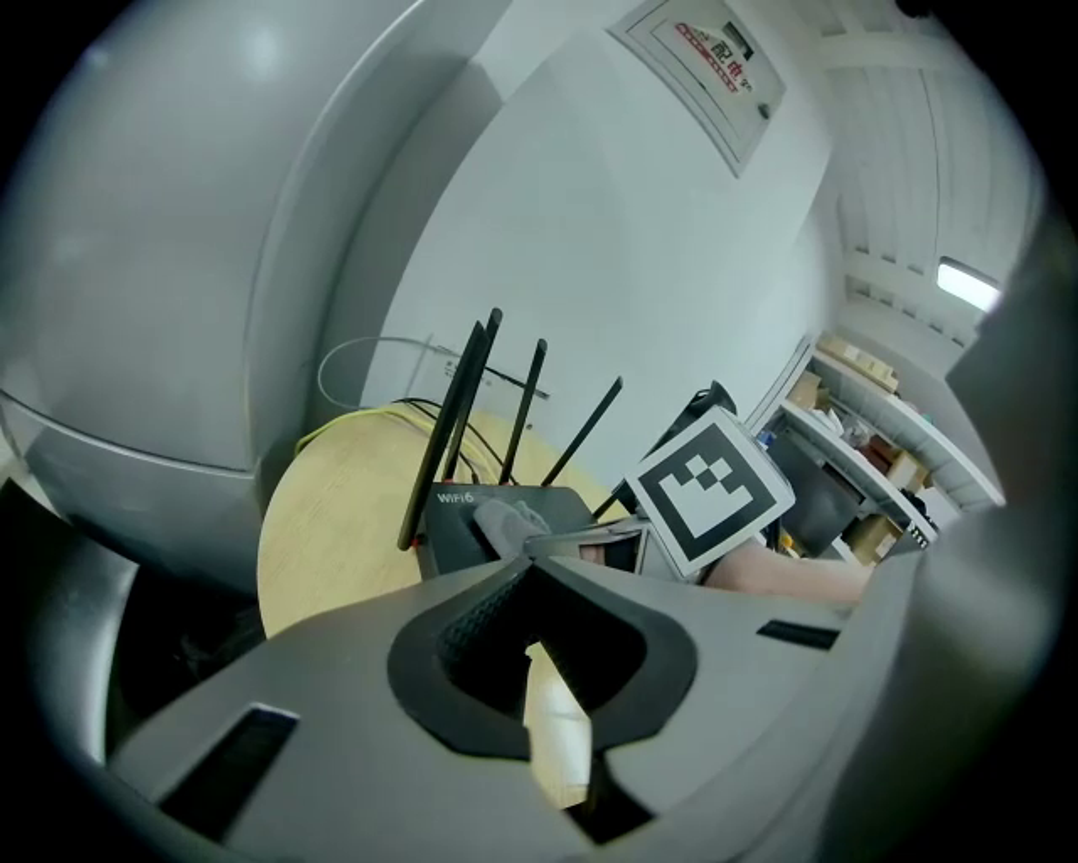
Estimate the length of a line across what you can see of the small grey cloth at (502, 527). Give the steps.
Real size ≈ 5.0 cm
Edge pixels: (486, 539), (529, 509)
Apparent size = sqrt((529 - 486)^2 + (539 - 509)^2) = 52 px
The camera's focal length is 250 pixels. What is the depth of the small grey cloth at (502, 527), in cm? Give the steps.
Depth = focal length * real size / apparent size = 250 * 5.0 / 52 = 24.0 cm
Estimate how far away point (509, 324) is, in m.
0.509
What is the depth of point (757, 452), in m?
0.100
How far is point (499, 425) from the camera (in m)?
0.551
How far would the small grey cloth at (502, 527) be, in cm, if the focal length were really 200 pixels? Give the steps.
Depth = focal length * real size / apparent size = 200 * 5.0 / 52 = 19.2 cm
